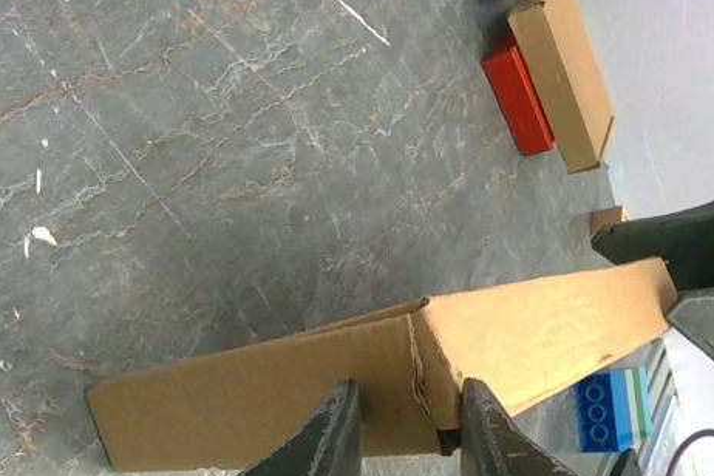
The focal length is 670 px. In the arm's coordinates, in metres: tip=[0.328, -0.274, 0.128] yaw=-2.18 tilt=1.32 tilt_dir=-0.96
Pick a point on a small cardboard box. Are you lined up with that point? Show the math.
Small cardboard box: at (200, 413)
Where the gripper would land, going straight down: (405, 394)
Offset right in the image ~ -0.003 m
Offset up in the image ~ 0.000 m
Image right, in the arm's axes = (cos(yaw), sin(yaw)) = (cos(-2.18), sin(-2.18)) = (-0.572, -0.820)
Image up, in the arm's axes = (-sin(yaw), cos(yaw)) = (0.820, -0.572)
Move = offset right * image right + offset up * image up = -0.003 * (-0.572, -0.820) + 0.000 * (0.820, -0.572) = (0.002, 0.002) m
Goal = tip + move = (0.328, -0.274) + (0.002, 0.002) = (0.330, -0.272) m
Distance to move = sqrt(0.002**2 + 0.002**2) = 0.003 m
Lined up (within 0.02 m)? 0.003 < 0.02, so yes
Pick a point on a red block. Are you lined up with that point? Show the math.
Red block: at (504, 62)
Where the gripper would land, going straight down: (405, 394)
Offset right in the image ~ 0.251 m
Offset up in the image ~ 0.271 m
Image right, in the arm's axes = (cos(yaw), sin(yaw)) = (cos(-2.18), sin(-2.18)) = (-0.572, -0.820)
Image up, in the arm's axes = (-sin(yaw), cos(yaw)) = (0.820, -0.572)
Move = offset right * image right + offset up * image up = 0.251 * (-0.572, -0.820) + 0.271 * (0.820, -0.572) = (0.079, -0.361) m
Goal = tip + move = (0.328, -0.274) + (0.079, -0.361) = (0.407, -0.635) m
Distance to move = sqrt(0.079**2 + (-0.361)**2) = 0.370 m
Lined up (within 0.02 m)? 0.370 >= 0.02, so no
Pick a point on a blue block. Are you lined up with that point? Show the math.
Blue block: at (612, 405)
Where the gripper would land, going straight down: (405, 394)
Offset right in the image ~ 0.405 m
Offset up in the image ~ 0.042 m
Image right, in the arm's axes = (cos(yaw), sin(yaw)) = (cos(-2.18), sin(-2.18)) = (-0.572, -0.820)
Image up, in the arm's axes = (-sin(yaw), cos(yaw)) = (0.820, -0.572)
Move = offset right * image right + offset up * image up = 0.405 * (-0.572, -0.820) + 0.042 * (0.820, -0.572) = (-0.197, -0.356) m
Goal = tip + move = (0.328, -0.274) + (-0.197, -0.356) = (0.131, -0.630) m
Distance to move = sqrt((-0.197)**2 + (-0.356)**2) = 0.407 m
Lined up (within 0.02 m)? 0.407 >= 0.02, so no
